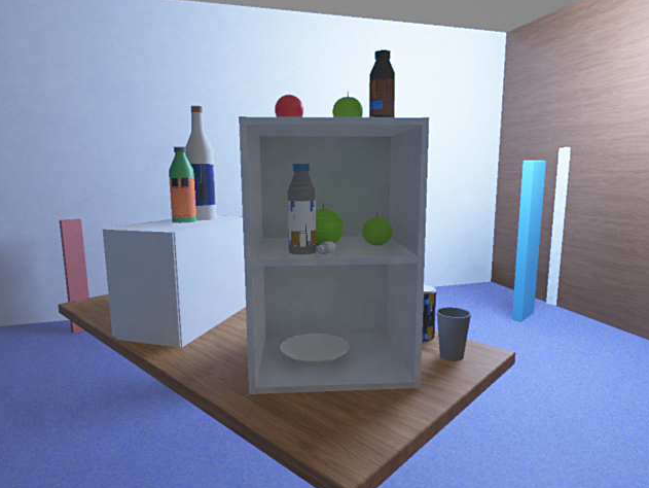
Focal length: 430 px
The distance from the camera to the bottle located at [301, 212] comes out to 762 millimetres.
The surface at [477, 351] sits 951 millimetres from the camera.
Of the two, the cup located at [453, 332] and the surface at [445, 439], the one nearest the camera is the cup located at [453, 332].
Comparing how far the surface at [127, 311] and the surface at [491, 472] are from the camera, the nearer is the surface at [127, 311].
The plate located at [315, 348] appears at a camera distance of 933 millimetres.
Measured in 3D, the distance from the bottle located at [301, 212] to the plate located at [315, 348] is 330 millimetres.
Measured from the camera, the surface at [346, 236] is 987 millimetres away.
